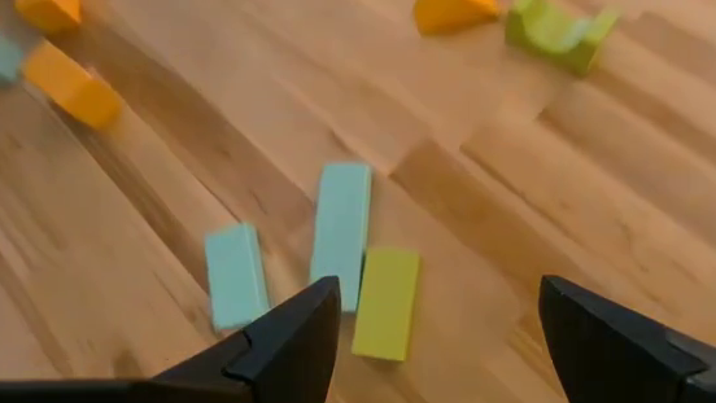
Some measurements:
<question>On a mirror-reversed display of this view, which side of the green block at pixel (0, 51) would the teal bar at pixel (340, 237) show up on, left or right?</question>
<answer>Left</answer>
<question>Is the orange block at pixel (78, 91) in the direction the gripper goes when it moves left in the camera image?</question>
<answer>Yes</answer>
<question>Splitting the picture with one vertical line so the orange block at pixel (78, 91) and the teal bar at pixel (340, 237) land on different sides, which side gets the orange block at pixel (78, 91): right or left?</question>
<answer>Left</answer>
